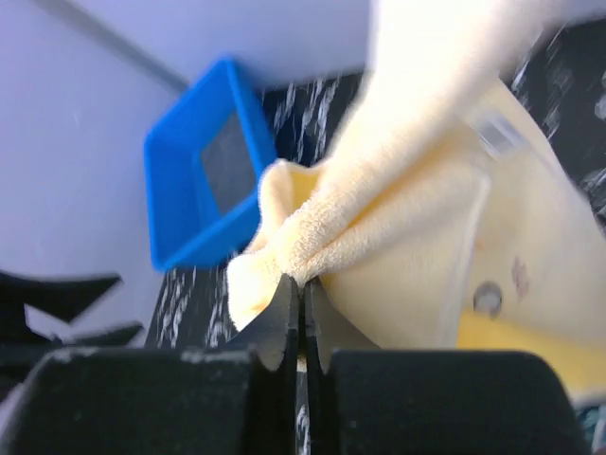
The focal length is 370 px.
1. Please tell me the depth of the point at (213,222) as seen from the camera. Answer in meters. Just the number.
0.813
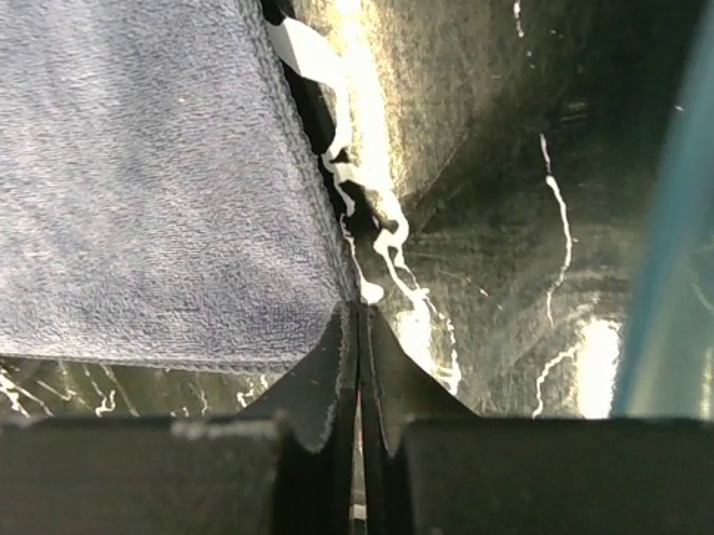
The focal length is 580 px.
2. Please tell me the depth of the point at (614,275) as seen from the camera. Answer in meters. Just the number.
0.140
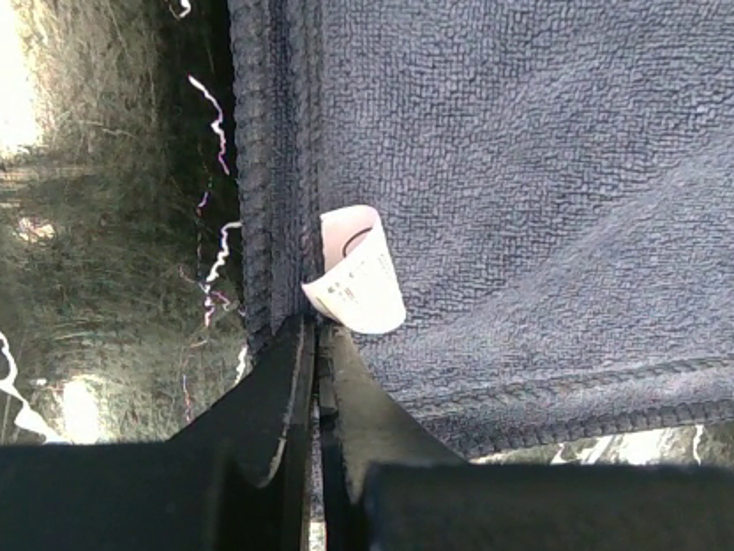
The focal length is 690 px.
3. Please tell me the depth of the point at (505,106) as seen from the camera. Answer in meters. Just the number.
0.135
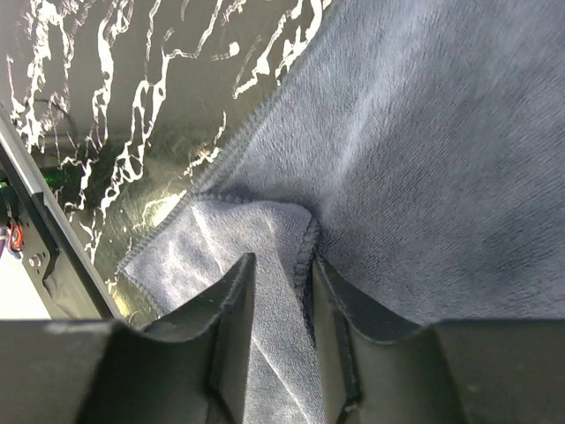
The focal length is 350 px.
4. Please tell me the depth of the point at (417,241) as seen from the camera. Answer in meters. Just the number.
0.140
